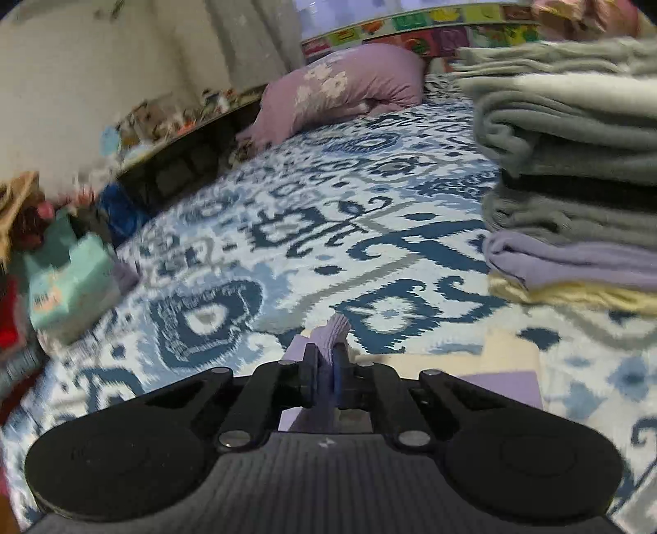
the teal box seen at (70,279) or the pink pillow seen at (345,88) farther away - The pink pillow
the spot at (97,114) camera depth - 1.204 m
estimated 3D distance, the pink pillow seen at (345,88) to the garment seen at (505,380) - 0.996 m
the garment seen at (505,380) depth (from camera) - 0.147 m
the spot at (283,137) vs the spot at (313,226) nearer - The spot at (313,226)
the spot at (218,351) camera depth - 0.282 m
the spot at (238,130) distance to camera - 1.770 m
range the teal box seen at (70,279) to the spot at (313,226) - 0.440 m
